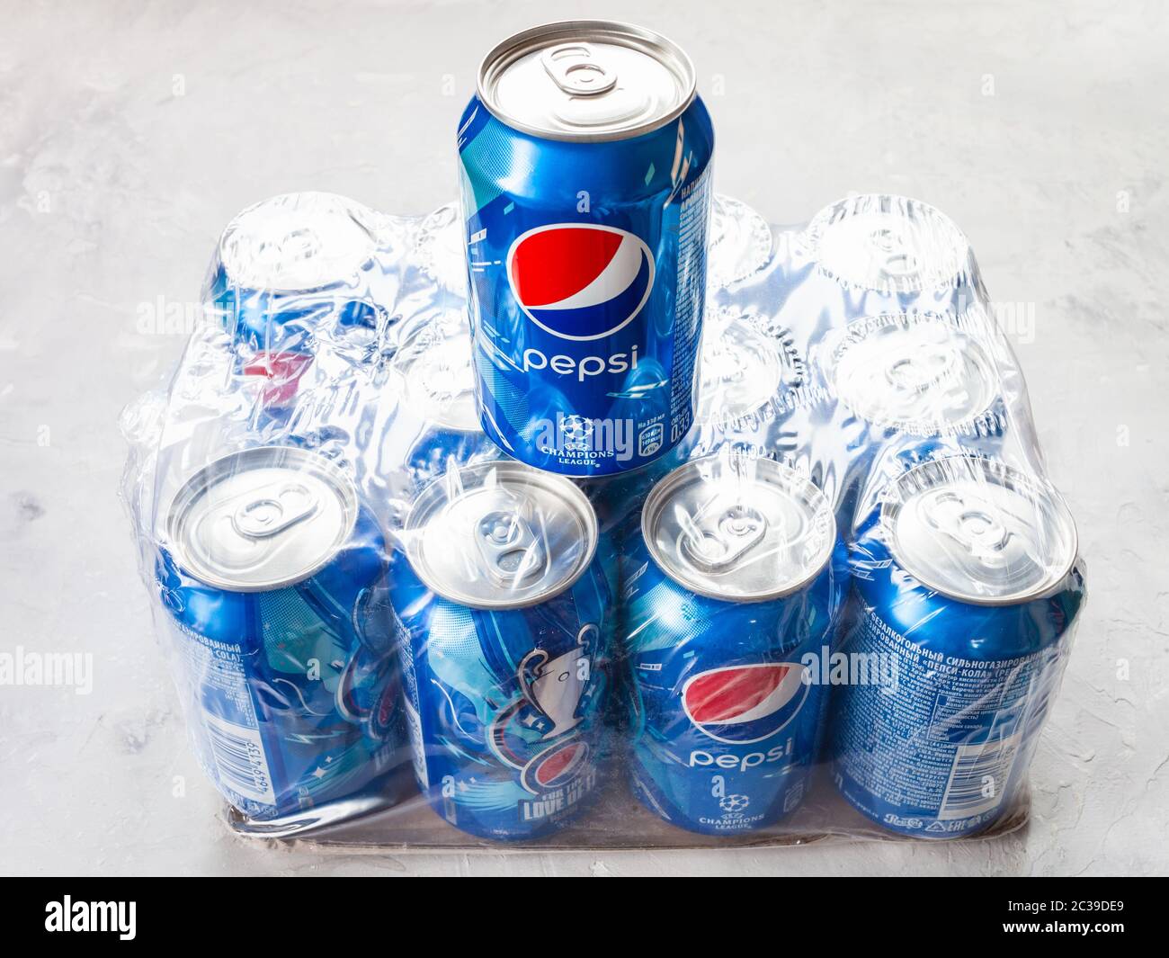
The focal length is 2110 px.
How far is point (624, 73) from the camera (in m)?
0.54
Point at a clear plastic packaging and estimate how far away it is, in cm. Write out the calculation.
Position in the image: (614, 593)
Endpoints: (137, 537), (1076, 572)
Span in the image = sqrt((1076 - 137)^2 + (572 - 537)^2) = 940 px
True span ≈ 26.1 cm
Distance from the camera = focal length * true span / span in the image = 2110 * 26.1 / 940 = 58.6 cm
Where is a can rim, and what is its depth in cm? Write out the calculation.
Position in the image: (571, 31)
Endpoints: (479, 71), (697, 76)
Span in the image = sqrt((697 - 479)^2 + (76 - 71)^2) = 218 px
True span ≈ 5.6 cm
Distance from the camera = focal length * true span / span in the image = 2110 * 5.6 / 218 = 54.2 cm
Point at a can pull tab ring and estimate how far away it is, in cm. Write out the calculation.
Position in the image: (272, 510)
Endpoints: (232, 524), (314, 495)
Span in the image = sqrt((314 - 232)^2 + (524 - 495)^2) = 87 px
True span ≈ 2.4 cm
Distance from the camera = focal length * true span / span in the image = 2110 * 2.4 / 87 = 58.2 cm
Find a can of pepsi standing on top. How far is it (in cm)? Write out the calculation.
Position in the image: (584, 242)
Endpoints: (584, 22), (588, 474)
Span in the image = sqrt((588 - 584)^2 + (474 - 22)^2) = 452 px
True span ≈ 11.4 cm
Distance from the camera = focal length * true span / span in the image = 2110 * 11.4 / 452 = 53.2 cm
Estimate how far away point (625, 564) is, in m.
0.57
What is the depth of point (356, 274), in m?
0.65
